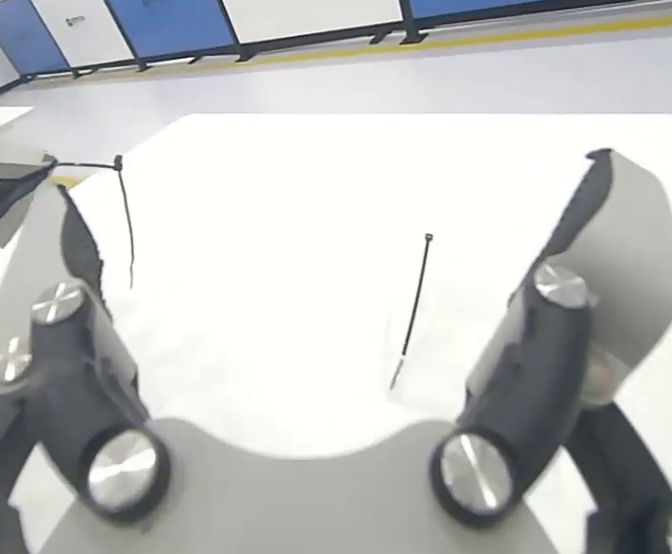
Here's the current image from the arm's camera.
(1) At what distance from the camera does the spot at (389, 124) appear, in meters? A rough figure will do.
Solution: 0.53m
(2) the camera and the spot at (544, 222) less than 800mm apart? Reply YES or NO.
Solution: YES
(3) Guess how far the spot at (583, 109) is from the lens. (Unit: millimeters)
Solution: 1531mm
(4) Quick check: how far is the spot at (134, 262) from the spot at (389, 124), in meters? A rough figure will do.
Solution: 0.33m
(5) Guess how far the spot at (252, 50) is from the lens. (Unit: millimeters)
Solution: 2936mm
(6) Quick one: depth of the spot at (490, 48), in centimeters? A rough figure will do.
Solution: 202cm
